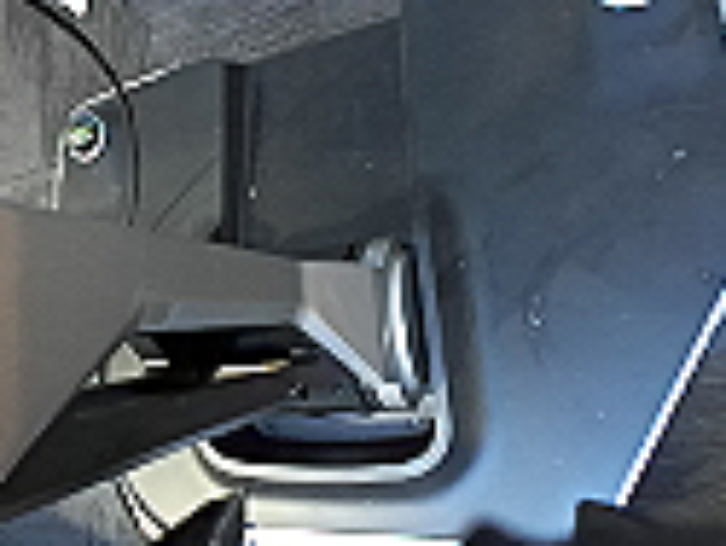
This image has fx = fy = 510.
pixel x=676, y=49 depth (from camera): 39.7 cm.
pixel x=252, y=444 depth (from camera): 43.1 cm.
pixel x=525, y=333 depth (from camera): 39.2 cm.
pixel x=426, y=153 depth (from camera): 44.4 cm.
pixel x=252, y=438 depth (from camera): 43.6 cm.
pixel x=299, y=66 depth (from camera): 55.2 cm.
